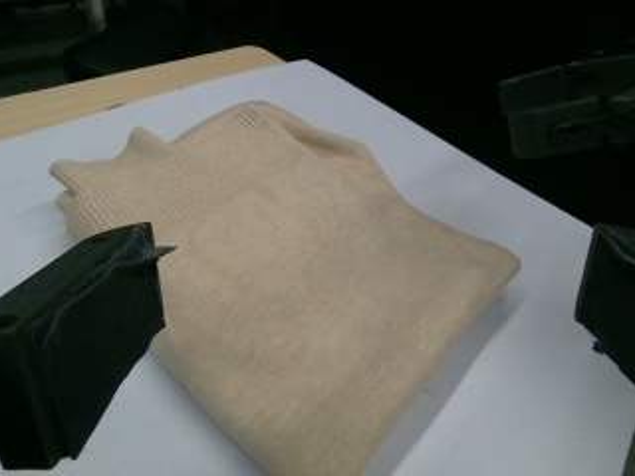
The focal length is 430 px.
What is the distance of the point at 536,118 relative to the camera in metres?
0.199

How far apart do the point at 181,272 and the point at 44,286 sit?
0.186 meters

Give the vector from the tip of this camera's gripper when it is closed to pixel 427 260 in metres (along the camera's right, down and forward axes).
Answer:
(0.062, 0.014, 0.191)

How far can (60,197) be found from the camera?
28.9 centimetres

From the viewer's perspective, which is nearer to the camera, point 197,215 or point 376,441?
point 376,441

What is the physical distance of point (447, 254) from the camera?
1.006 ft

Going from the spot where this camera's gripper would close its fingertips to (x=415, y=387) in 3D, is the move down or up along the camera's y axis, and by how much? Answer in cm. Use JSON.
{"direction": "down", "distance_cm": 8.0}

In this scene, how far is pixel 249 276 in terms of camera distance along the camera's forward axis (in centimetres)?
25.5

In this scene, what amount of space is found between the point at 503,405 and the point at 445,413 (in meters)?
0.042

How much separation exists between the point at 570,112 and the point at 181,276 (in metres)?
0.216

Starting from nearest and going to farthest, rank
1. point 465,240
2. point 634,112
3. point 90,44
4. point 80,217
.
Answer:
point 634,112 < point 80,217 < point 465,240 < point 90,44

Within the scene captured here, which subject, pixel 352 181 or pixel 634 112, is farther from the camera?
pixel 352 181

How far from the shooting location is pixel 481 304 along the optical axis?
28.0cm

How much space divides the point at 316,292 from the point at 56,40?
6.399 ft

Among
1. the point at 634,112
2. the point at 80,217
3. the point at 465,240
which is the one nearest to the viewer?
the point at 634,112

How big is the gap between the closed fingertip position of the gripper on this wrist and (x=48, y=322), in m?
0.074

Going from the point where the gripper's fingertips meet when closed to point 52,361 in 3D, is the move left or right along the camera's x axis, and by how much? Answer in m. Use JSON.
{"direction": "left", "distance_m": 0.052}

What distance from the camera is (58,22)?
71.89 inches

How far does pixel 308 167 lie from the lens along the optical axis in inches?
13.16

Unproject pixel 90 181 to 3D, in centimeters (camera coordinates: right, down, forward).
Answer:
(-14.7, -3.7, 28.7)

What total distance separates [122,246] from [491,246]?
28.9cm

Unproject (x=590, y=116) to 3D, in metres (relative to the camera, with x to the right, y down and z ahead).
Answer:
(0.127, -0.057, 0.192)

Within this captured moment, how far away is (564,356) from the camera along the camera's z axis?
0.310 metres

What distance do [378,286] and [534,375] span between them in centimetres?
13.1

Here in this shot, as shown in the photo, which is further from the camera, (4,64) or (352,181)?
(4,64)

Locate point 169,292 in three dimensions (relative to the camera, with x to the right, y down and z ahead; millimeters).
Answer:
(-81, 30, 242)

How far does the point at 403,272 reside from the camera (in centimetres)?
29.3
